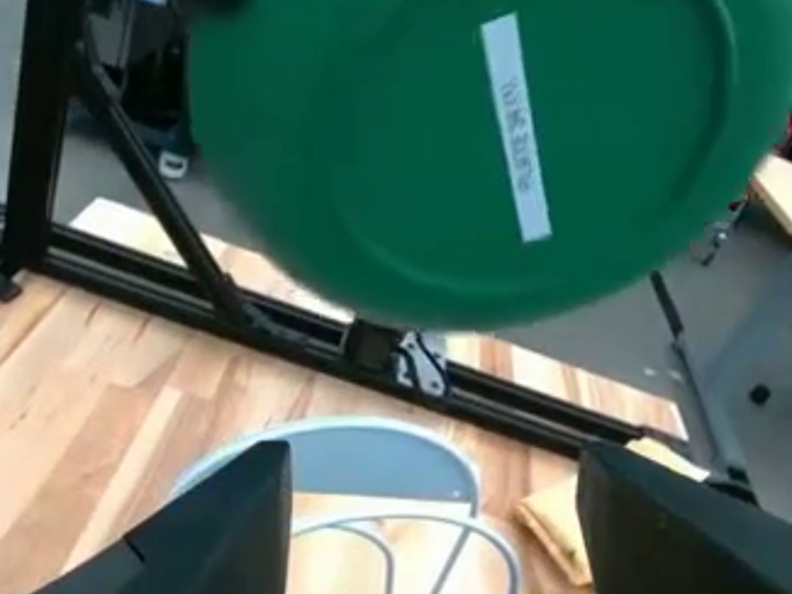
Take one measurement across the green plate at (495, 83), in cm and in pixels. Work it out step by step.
Real size ~ 21.2 cm
Edges: (193, 109), (785, 109)
Size in the image = 785 - 193 = 592 px
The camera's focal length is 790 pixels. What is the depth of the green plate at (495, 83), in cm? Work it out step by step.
Distance = focal length * real size / size in the image = 790 * 21.2 / 592 = 28.3 cm
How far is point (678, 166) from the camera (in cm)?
29.0
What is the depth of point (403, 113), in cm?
25.8
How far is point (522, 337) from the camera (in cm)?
271.5
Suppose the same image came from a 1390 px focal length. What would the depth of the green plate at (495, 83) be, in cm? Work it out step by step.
Distance = focal length * real size / size in the image = 1390 * 21.2 / 592 = 49.8 cm
